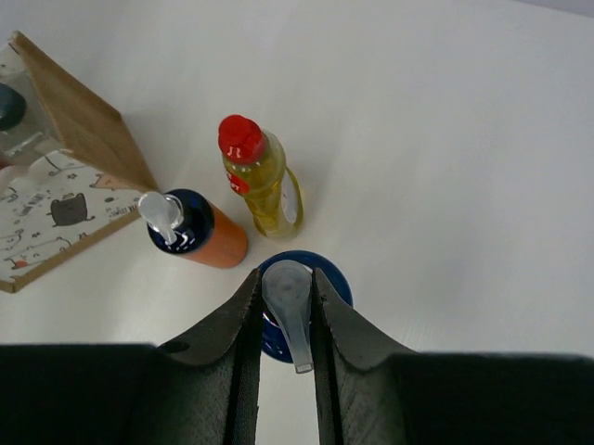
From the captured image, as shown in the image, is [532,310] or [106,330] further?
[106,330]

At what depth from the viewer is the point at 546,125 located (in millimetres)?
419

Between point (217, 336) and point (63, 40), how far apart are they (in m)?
0.60

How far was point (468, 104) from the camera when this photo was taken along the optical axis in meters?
0.43

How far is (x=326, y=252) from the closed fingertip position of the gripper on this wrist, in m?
0.27

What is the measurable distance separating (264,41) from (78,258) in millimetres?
363

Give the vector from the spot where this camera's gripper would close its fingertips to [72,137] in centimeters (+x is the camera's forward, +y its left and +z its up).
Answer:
(16.1, 18.9, 9.6)

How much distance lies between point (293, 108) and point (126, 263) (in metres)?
0.28

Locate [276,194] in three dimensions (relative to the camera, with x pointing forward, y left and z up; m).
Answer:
(0.287, 0.016, 0.025)

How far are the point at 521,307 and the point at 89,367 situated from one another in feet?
1.45

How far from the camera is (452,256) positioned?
39.9 centimetres

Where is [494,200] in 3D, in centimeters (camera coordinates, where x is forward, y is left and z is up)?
(40.7, -22.2, 2.8)

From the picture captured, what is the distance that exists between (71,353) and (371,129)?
0.44 meters

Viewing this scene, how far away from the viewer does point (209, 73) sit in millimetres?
474

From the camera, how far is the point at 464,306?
388mm

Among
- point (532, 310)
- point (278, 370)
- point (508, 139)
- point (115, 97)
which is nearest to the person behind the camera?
point (278, 370)

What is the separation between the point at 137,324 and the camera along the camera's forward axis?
41.9 cm

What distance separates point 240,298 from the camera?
4.29 inches

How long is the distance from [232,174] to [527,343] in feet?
1.14

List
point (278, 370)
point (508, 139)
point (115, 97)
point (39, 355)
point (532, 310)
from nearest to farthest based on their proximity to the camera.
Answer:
point (39, 355) < point (278, 370) < point (532, 310) < point (508, 139) < point (115, 97)

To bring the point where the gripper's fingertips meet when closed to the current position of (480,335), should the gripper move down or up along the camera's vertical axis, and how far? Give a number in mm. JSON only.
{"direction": "down", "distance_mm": 96}

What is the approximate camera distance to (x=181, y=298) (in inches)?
16.51

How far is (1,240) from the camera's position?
1.169 ft

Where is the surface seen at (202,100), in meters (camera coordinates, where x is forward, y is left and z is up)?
(0.467, 0.121, 0.162)

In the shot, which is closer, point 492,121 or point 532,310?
point 532,310

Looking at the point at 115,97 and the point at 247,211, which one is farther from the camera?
the point at 115,97

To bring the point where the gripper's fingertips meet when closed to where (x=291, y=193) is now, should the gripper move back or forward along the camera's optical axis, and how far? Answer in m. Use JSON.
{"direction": "forward", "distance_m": 0.201}
